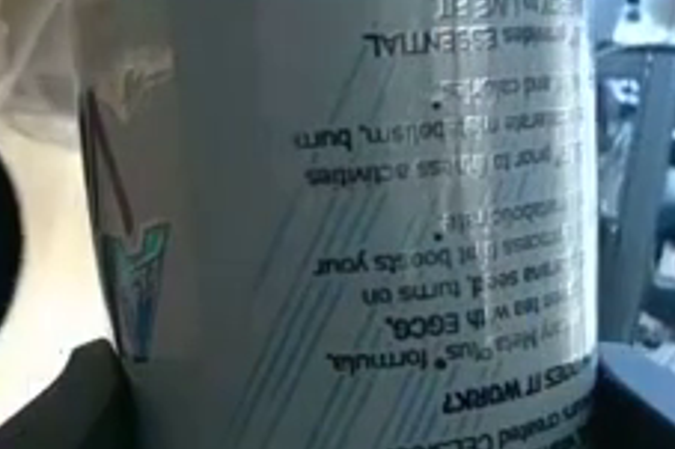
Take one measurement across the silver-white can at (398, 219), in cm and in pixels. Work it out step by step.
Actual span ≈ 4.9 cm
Opposite edges: (95, 231), (595, 212)
Span in pixels = √((595 − 95)² + (231 − 212)²) = 500 px
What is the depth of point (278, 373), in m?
0.086
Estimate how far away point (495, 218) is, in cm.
8.7
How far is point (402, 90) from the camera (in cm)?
8.4
